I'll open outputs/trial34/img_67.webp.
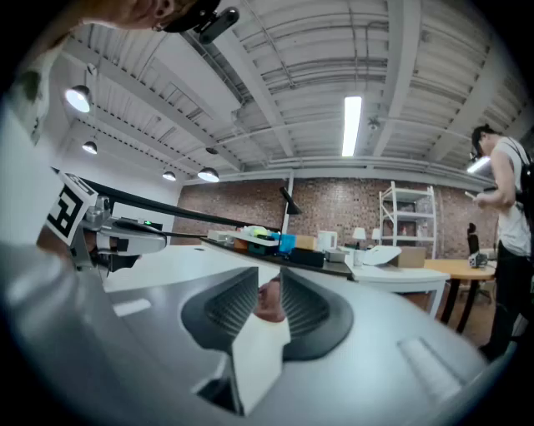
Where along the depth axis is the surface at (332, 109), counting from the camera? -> Its depth is about 1.68 metres.
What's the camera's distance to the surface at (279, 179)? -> The depth is 3.51 metres.
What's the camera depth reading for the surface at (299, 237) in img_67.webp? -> About 0.78 metres from the camera.
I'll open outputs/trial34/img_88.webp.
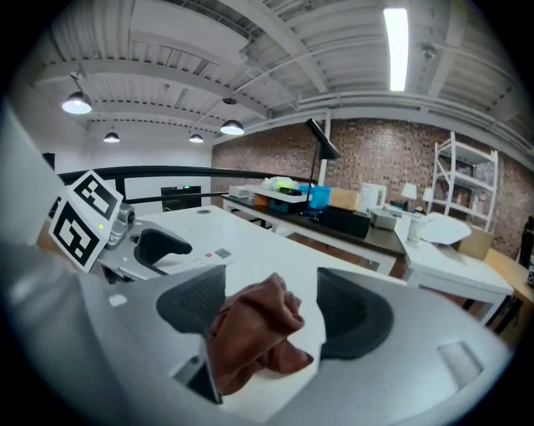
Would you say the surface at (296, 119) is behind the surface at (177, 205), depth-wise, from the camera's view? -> no
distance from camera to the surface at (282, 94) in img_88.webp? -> The surface at (282, 94) in img_88.webp sits about 2.18 metres away.
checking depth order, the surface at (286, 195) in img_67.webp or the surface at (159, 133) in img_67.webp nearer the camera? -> That's the surface at (286, 195) in img_67.webp.
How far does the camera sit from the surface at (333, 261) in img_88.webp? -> 0.26 metres or so.
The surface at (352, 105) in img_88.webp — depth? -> Roughly 1.84 metres from the viewpoint.
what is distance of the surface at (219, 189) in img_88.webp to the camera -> Maybe 5.77 metres.
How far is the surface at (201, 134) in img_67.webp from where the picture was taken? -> 2.66 metres or so.
